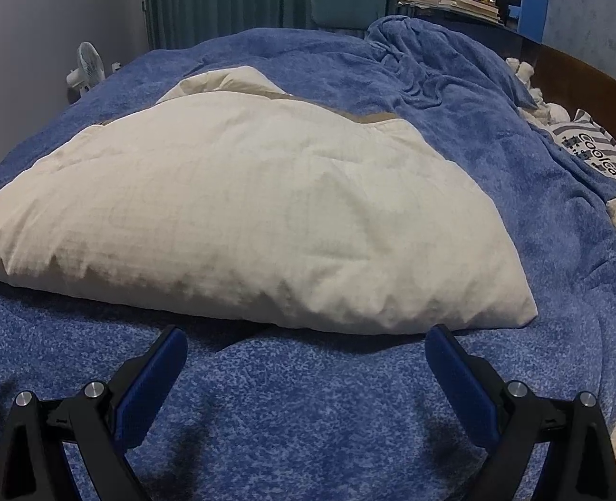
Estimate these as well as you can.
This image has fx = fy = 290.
- What depth would a depth sensor at the camera report for the spot at 544,353?
A) 3.5 cm B) 5.5 cm C) 13.4 cm D) 8.6 cm
- C)
- Are the camera and the spot at 557,253 separated by more than 10 cm?
A) Yes B) No
- A)
- What depth does the camera see the spot at 309,364 at?
A) 8.2 cm B) 16.2 cm C) 31.9 cm
- B)
- Is the spot at 309,296 or is the spot at 229,407 the farther one from the camera?
A) the spot at 229,407 B) the spot at 309,296
- B)
- Please verify whether the lens is less than 20 cm from the spot at 221,394.
A) No B) Yes
- B)
- How far does the camera sit from the spot at 62,326?
A) 28.0 cm B) 9.5 cm C) 16.3 cm
- C)
- Using depth, how far is the spot at 309,364 from the spot at 229,407?
A) 3.3 cm B) 5.3 cm
- B)
